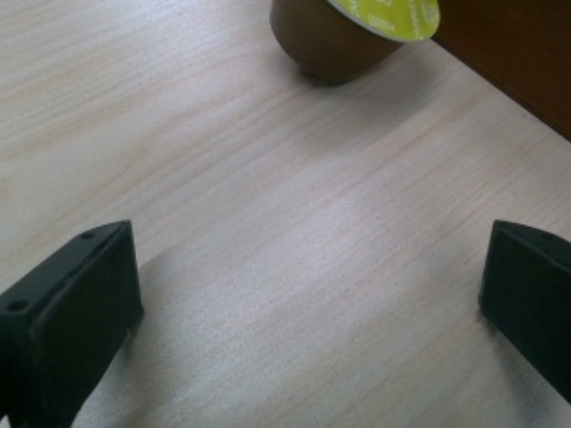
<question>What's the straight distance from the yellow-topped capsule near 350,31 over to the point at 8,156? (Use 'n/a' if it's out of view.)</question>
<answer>11.2 centimetres</answer>
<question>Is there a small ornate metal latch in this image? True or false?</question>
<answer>False</answer>
